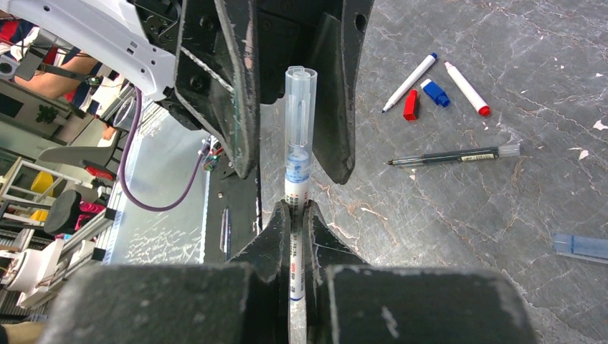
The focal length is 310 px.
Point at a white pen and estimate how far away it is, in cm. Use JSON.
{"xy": [423, 67], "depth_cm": 34.8}
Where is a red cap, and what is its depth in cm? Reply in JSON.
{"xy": [410, 109], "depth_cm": 32.9}
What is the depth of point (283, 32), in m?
0.169
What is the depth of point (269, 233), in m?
0.103
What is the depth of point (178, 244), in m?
0.532
